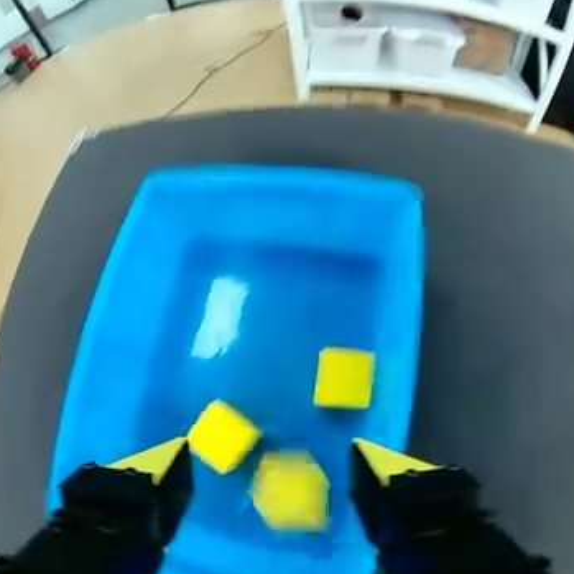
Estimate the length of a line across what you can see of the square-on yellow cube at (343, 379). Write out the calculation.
Actual size ≈ 3.4 cm
Opposite edges: (341, 408), (347, 349)
Size in pixels = √((347 - 341)² + (408 - 349)²) = 59 px
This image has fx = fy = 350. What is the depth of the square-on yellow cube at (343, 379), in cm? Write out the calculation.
Distance from the camera = focal length × actual size / size in pixels = 350 × 3.4 / 59 = 20.2 cm
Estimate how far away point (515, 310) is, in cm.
20.8
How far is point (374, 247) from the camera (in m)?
0.22
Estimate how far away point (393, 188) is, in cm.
17.3
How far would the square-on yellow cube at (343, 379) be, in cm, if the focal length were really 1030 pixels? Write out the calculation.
Distance from the camera = focal length × actual size / size in pixels = 1030 × 3.4 / 59 = 59.4 cm
